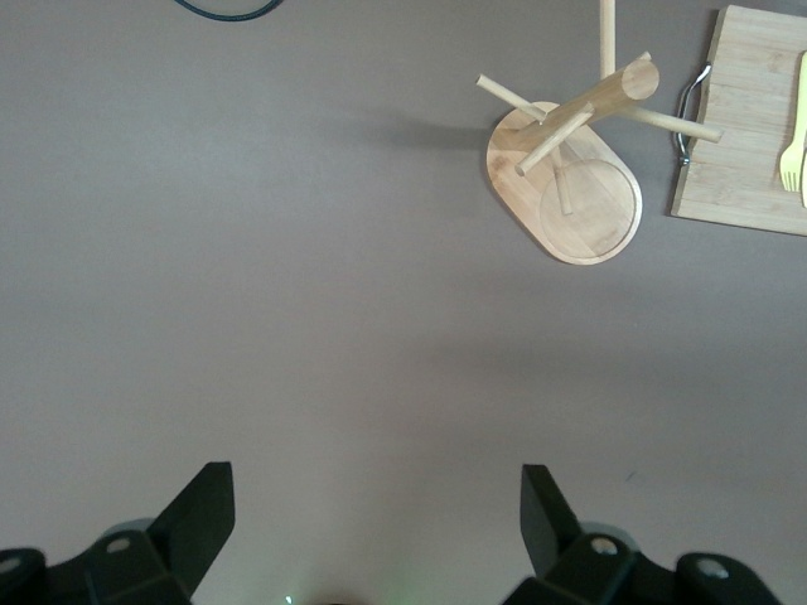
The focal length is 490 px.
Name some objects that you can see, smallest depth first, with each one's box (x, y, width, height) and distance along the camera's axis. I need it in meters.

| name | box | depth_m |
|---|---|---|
| wooden cutting board | [672, 6, 135, 230] | 0.569 |
| wooden mug tree | [477, 0, 246, 265] | 0.579 |

